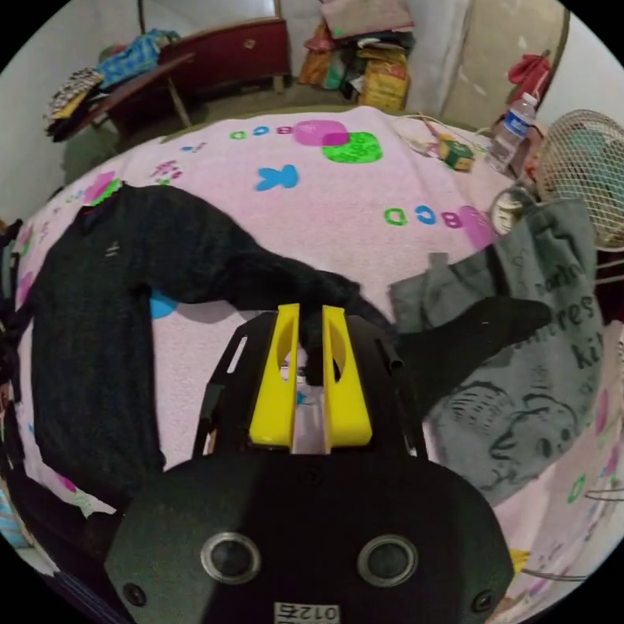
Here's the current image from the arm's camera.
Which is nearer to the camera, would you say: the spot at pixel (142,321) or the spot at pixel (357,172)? spot at pixel (142,321)
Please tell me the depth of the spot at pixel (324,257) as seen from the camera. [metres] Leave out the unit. 0.36
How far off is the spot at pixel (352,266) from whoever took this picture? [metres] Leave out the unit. 0.35
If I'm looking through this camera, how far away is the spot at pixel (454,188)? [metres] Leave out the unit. 0.41
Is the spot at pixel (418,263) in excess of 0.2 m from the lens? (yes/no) yes
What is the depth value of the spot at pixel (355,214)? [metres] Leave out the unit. 0.38
